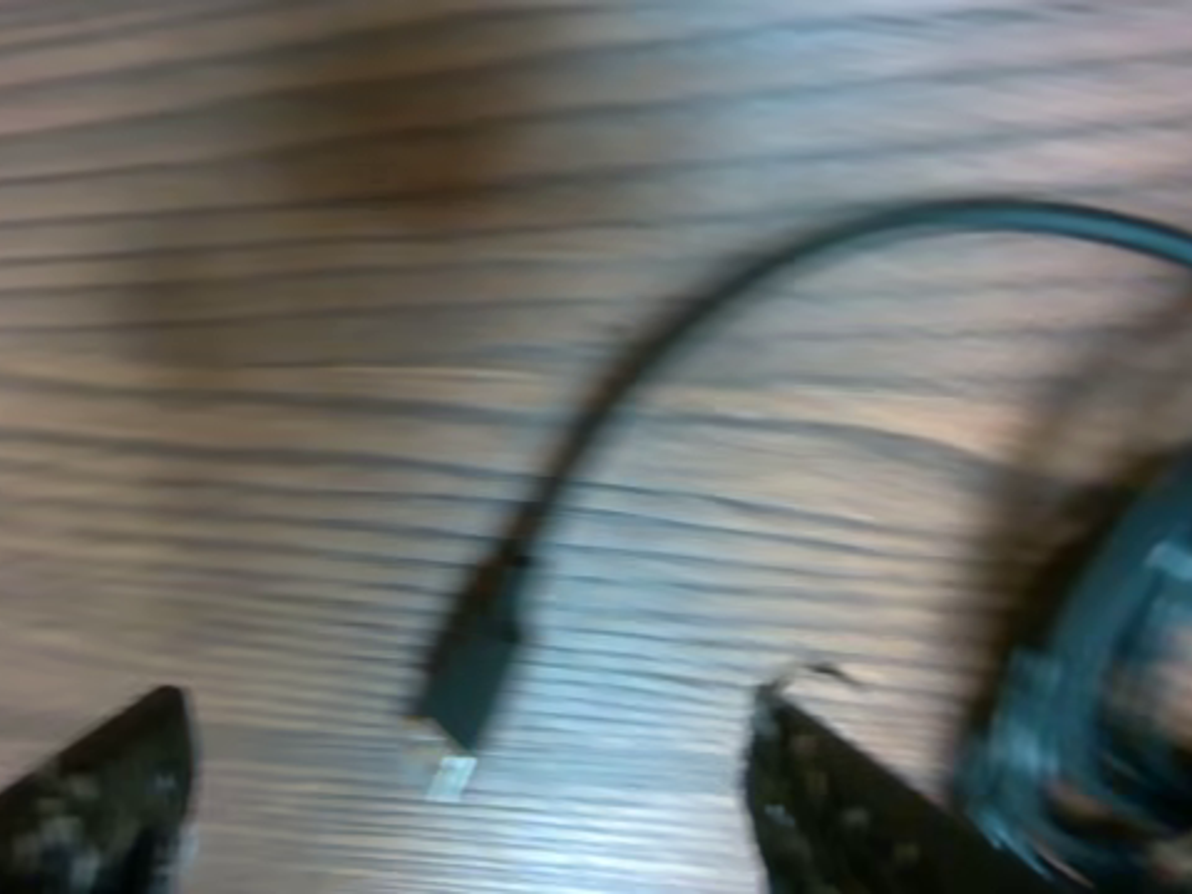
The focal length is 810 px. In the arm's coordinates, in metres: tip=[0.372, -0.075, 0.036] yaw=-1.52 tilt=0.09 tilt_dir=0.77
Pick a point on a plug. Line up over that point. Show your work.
Plug: at (480, 644)
Where the gripper would land: (490, 552)
Error right in the picture ≈ -0.002 m
Error up in the picture ≈ -0.020 m
Picture right, in the arm's axes = (cos(yaw), sin(yaw)) = (cos(-1.52), sin(-1.52)) = (0.051, -0.999)
Picture up, in the arm's axes = (-sin(yaw), cos(yaw)) = (0.999, 0.051)
Move = error right × picture right + error up × picture up = -0.002 × (0.051, -0.999) + (-0.020) × (0.999, 0.051) = (-0.020, 0.001) m
Goal = tip + move = (0.372, -0.075) + (-0.020, 0.001) = (0.352, -0.074) m
Distance to move = √((-0.020)² + 0.001²) = 0.02002 m
Lined up before the move (within 0.02 m)? 0.02002 ≥ 0.02, so no
